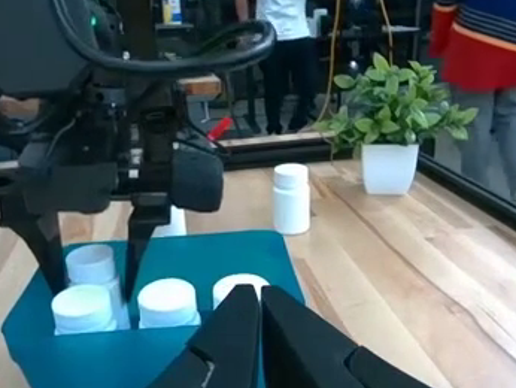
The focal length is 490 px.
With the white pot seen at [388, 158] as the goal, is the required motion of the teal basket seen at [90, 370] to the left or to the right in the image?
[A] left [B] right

[B]

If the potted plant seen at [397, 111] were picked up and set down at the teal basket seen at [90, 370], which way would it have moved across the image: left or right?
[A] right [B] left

[B]

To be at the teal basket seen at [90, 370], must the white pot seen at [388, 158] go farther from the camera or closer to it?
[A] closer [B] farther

[A]

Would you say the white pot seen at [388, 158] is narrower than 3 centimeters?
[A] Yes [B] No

[B]

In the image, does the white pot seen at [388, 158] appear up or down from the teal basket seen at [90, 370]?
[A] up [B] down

[A]

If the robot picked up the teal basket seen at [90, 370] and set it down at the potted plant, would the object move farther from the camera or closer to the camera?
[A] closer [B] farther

[B]

